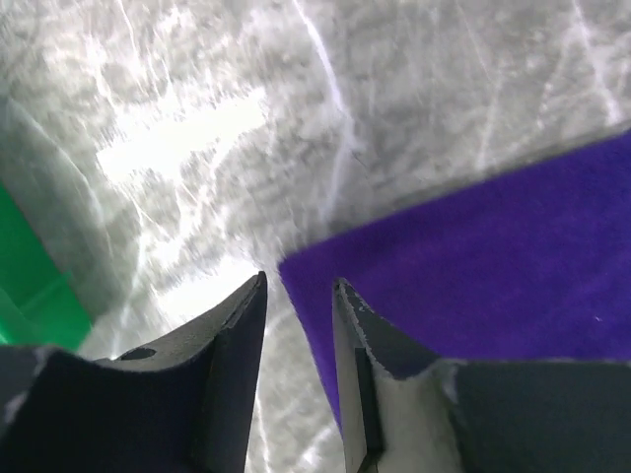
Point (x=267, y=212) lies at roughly 0.187 m from the camera.
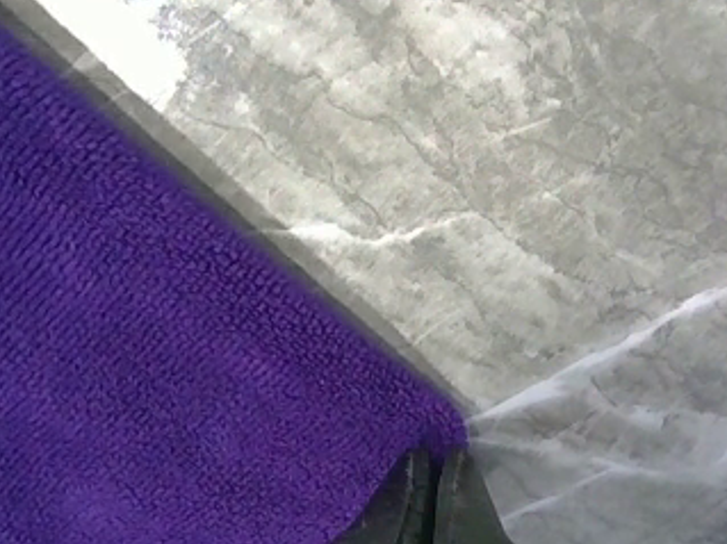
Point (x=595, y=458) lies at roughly 0.144 m from the camera.
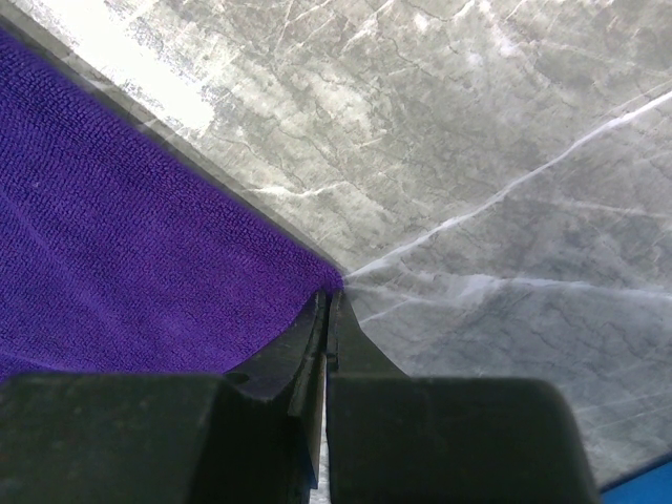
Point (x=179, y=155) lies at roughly 0.131 m from the camera.
